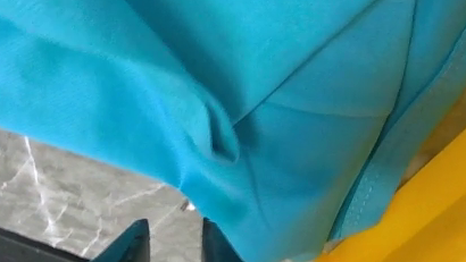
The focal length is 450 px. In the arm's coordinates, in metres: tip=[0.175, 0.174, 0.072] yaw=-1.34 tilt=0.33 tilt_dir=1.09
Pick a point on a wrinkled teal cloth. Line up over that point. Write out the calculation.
Wrinkled teal cloth: at (260, 58)
Where the gripper would land: (203, 161)
Error right in the image: about 0.018 m
Error up in the image: about 0.043 m
Image right, in the arm's axes = (cos(yaw), sin(yaw)) = (cos(-1.34), sin(-1.34)) = (0.229, -0.973)
Image up, in the arm's axes = (-sin(yaw), cos(yaw)) = (0.973, 0.229)
Move = error right * image right + error up * image up = 0.018 * (0.229, -0.973) + 0.043 * (0.973, 0.229) = (0.046, -0.008) m
Goal = tip + move = (0.175, 0.174) + (0.046, -0.008) = (0.221, 0.166) m
Length of the move = sqrt(0.046^2 + (-0.008)^2) = 0.047 m
Lined up before the move (within 0.02 m)? 0.047 >= 0.02, so no
